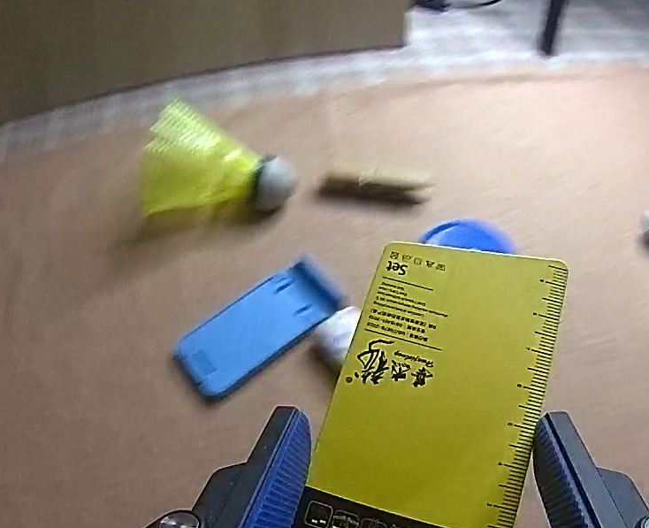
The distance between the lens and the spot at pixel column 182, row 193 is 28 centimeters.
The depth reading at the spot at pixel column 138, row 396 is 24 centimeters.
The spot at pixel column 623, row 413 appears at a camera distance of 22 centimeters.
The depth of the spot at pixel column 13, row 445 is 23 centimeters.
